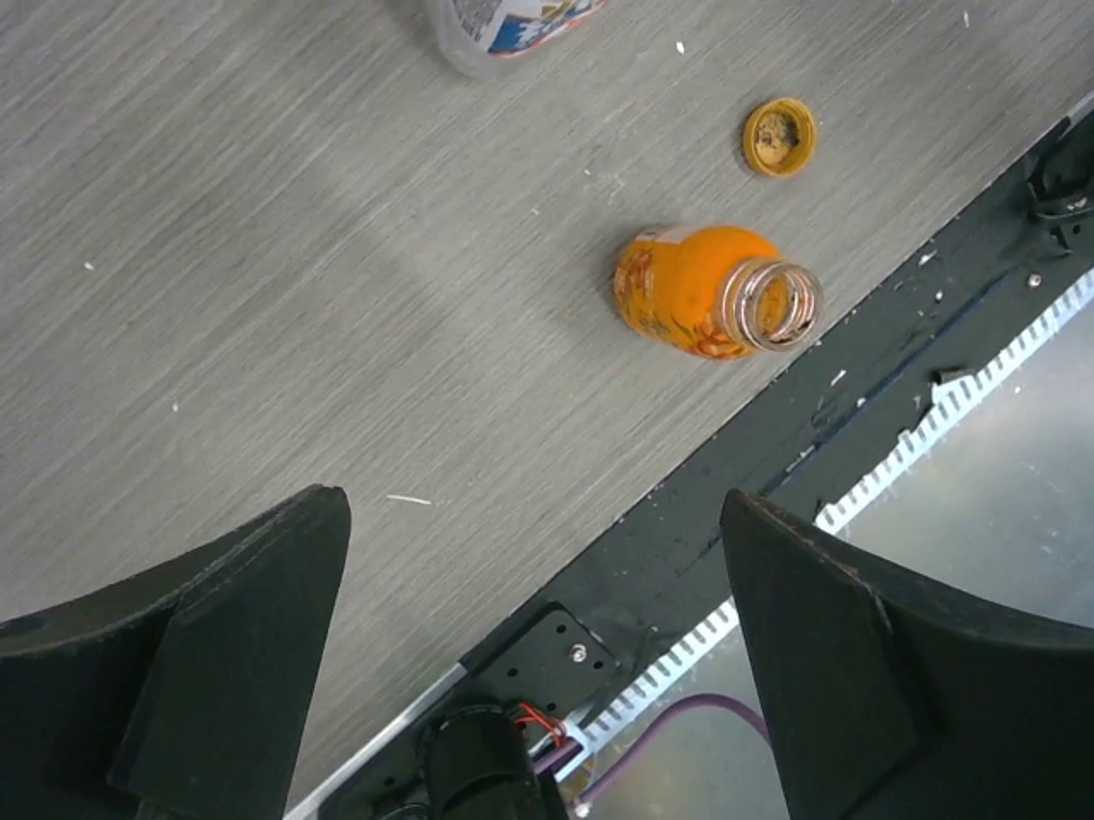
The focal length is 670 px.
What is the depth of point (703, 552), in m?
0.438
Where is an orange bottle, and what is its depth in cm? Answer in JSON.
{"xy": [711, 291], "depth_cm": 29.0}
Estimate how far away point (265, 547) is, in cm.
11.2
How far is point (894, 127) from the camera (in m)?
0.396
